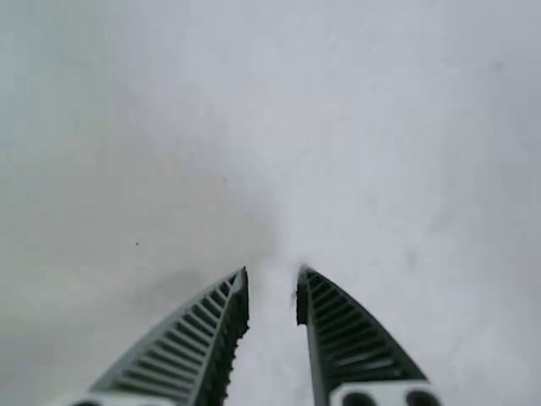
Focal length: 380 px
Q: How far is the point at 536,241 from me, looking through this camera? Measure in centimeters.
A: It's roughly 16 cm from the lens.
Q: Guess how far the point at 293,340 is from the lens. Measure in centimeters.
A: I'd estimate 16 cm.
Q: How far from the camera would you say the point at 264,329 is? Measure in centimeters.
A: That's 15 cm.
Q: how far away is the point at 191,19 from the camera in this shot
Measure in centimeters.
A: Around 16 cm.
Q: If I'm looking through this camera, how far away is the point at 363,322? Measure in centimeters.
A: Looks like 10 cm.
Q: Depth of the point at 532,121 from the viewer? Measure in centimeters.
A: Looks like 16 cm.
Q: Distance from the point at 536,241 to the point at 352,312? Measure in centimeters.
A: It's about 11 cm.
